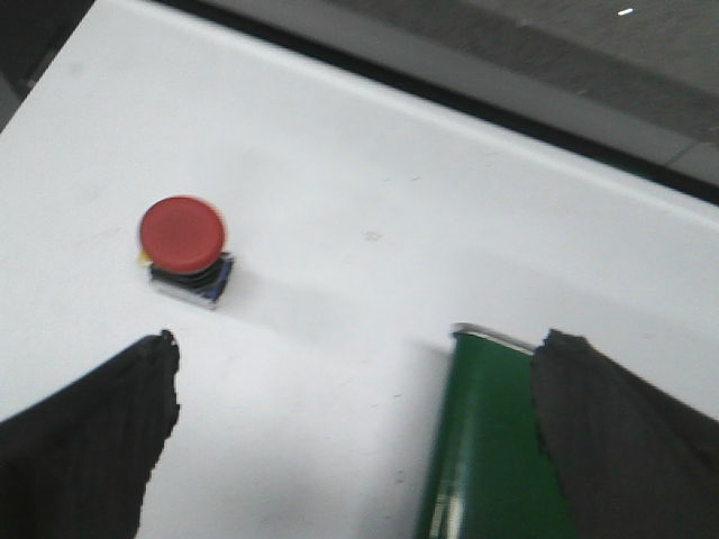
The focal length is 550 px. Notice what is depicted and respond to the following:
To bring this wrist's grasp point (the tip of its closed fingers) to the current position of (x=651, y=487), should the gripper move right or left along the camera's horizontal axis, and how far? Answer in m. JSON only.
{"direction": "right", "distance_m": 0.041}

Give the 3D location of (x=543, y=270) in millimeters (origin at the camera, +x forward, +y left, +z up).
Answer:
(360, -118, -15)

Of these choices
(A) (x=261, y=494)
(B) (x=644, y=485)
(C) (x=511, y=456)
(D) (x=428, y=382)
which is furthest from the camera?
(D) (x=428, y=382)

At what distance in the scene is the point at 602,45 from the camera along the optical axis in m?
0.311

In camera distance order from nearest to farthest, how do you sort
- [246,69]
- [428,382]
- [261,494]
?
[261,494] < [428,382] < [246,69]

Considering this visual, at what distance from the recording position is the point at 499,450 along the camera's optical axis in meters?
0.243

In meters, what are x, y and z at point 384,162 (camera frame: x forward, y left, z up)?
(0.371, -0.016, 0.057)

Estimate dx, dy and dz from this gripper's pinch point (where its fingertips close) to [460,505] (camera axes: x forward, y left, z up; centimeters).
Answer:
(11.6, -4.2, -7.5)

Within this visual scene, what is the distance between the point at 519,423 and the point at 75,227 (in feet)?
0.855

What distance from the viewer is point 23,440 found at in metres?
0.070

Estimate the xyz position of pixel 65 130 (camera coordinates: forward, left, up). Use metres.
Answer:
(0.341, 0.180, 0.071)

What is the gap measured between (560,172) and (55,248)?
0.325 m

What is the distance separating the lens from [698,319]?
1.197 ft

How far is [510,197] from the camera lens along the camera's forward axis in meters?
0.377

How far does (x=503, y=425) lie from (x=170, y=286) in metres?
0.182

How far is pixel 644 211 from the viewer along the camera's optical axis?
0.390 m

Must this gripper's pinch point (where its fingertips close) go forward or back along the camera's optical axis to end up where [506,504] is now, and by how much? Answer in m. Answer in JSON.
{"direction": "forward", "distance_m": 0.118}

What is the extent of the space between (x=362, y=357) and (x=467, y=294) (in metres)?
0.079

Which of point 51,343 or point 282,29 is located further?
point 282,29

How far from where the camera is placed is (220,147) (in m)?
0.354

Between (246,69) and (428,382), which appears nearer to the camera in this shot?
(428,382)

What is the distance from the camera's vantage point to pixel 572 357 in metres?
0.101

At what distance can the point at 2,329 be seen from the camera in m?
0.293

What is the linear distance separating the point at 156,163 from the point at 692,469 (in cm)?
33.0

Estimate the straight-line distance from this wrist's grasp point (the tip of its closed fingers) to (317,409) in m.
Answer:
0.198

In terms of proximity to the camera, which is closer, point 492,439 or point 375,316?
point 492,439

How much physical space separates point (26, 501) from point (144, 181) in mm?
297
